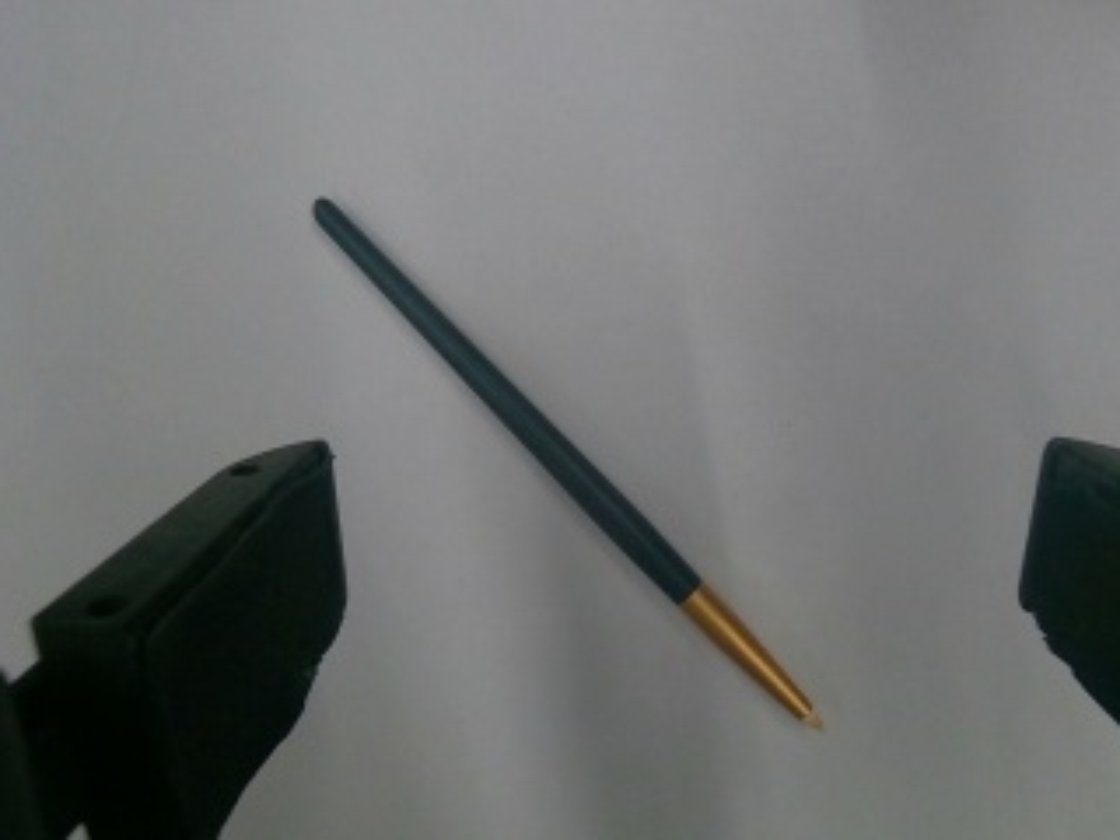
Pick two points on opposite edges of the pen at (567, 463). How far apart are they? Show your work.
True size ≈ 15.2 cm
Opposite edges: (316, 201), (817, 725)
Size in pixels = √((817 − 316)² + (725 − 201)²) = 725 px
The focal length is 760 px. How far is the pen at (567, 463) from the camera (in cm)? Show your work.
Depth = focal length × true size / size in pixels = 760 × 15.2 / 725 = 15.9 cm
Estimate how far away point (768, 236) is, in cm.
16.1
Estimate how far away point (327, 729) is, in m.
0.160
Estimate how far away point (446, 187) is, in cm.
15.9
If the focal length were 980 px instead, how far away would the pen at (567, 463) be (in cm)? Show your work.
Depth = focal length × true size / size in pixels = 980 × 15.2 / 725 = 20.5 cm
